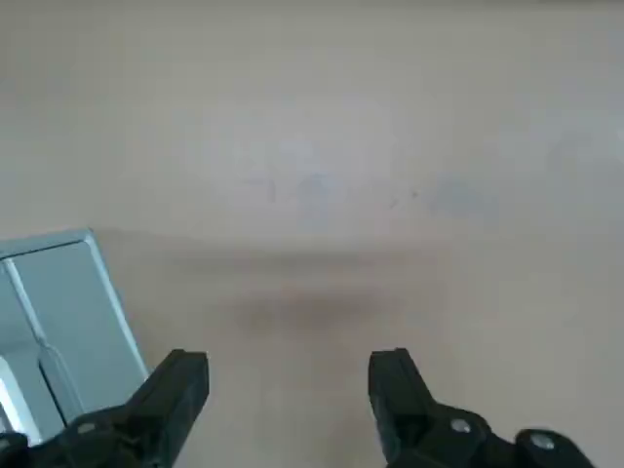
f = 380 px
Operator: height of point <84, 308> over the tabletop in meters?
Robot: approximately 0.079 m
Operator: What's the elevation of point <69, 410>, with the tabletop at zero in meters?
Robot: approximately 0.165 m
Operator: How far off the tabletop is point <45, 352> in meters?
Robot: approximately 0.164 m
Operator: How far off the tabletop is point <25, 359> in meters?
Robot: approximately 0.189 m
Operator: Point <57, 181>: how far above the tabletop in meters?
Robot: approximately 0.000 m
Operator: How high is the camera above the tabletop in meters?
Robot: approximately 0.559 m
